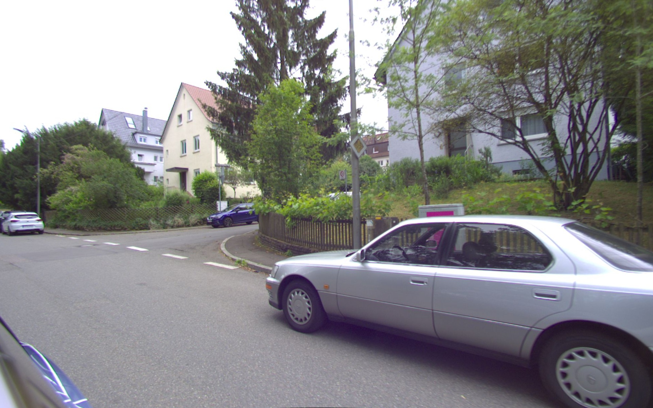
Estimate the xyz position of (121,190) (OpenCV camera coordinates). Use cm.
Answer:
(-1283, -80, 2178)

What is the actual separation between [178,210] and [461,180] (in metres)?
18.0

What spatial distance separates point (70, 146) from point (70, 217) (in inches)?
377

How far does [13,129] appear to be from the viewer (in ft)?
94.8

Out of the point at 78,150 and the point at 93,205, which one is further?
the point at 78,150

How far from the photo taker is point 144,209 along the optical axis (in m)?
22.1

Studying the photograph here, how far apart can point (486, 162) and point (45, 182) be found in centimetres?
3503

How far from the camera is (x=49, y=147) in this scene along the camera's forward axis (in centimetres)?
2919

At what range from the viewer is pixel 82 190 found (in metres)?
21.5

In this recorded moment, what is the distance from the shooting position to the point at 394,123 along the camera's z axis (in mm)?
6517

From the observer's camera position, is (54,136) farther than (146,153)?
No

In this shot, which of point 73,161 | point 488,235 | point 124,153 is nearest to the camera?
point 488,235

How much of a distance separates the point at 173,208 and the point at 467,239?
22.4m

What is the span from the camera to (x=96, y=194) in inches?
825

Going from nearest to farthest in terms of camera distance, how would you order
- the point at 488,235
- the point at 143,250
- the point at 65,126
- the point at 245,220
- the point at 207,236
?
the point at 488,235
the point at 143,250
the point at 207,236
the point at 245,220
the point at 65,126

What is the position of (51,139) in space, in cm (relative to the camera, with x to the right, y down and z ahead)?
(-2400, -545, 3011)

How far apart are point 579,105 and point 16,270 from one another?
14.2 metres

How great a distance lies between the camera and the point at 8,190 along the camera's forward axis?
3183 centimetres

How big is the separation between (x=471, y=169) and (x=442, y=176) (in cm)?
105

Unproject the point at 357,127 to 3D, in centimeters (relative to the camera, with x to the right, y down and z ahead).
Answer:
(80, -163, 752)

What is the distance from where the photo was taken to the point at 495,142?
15.5 metres

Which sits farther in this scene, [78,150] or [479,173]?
[78,150]

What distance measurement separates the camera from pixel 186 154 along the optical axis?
31571 mm
